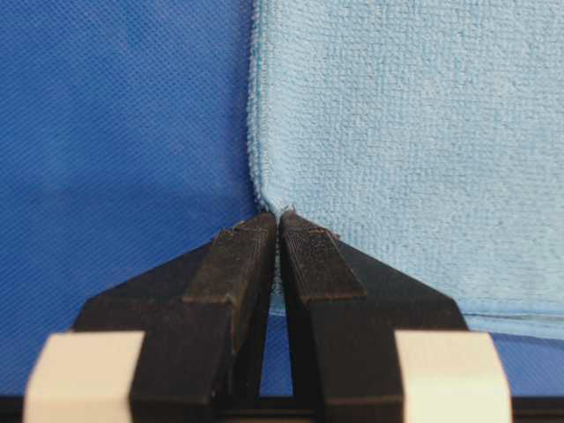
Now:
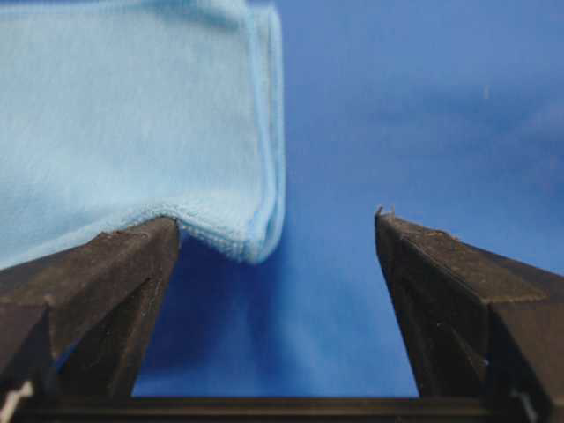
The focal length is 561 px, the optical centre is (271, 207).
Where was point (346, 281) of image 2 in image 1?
out of view
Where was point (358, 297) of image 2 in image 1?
out of view
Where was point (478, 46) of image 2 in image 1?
out of view
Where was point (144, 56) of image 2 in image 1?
out of view
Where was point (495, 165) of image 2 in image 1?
out of view
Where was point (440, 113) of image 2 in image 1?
out of view
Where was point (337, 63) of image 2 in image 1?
out of view
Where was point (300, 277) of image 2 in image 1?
out of view
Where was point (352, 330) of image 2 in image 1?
out of view
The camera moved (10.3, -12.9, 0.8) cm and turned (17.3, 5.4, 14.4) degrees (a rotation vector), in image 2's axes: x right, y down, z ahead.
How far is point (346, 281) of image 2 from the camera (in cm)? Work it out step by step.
Same point in image 1: out of view, so can't triangulate
Depth ≈ 20.5 cm
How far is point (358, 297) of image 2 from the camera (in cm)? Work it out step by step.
Same point in image 1: out of view, so can't triangulate
Depth ≈ 20.4 cm
